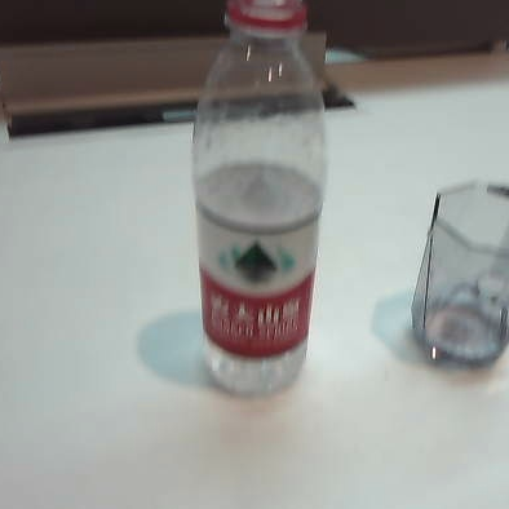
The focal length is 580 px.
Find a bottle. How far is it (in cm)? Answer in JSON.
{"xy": [259, 243], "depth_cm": 27.6}
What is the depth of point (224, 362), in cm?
33.8
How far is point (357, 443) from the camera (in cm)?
33.6
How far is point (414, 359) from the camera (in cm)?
39.2
